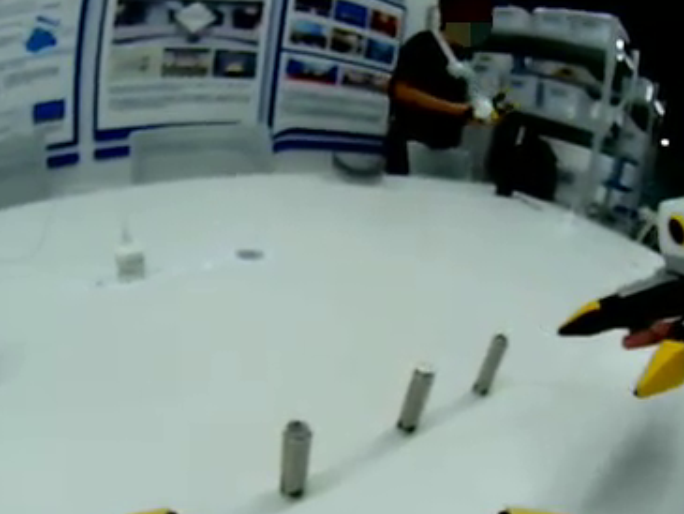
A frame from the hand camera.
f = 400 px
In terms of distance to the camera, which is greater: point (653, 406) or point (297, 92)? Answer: point (297, 92)
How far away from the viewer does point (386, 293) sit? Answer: 0.486 m
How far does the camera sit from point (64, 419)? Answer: 0.222 m
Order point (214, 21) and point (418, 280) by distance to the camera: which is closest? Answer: point (418, 280)
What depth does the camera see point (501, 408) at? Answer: 0.307 m
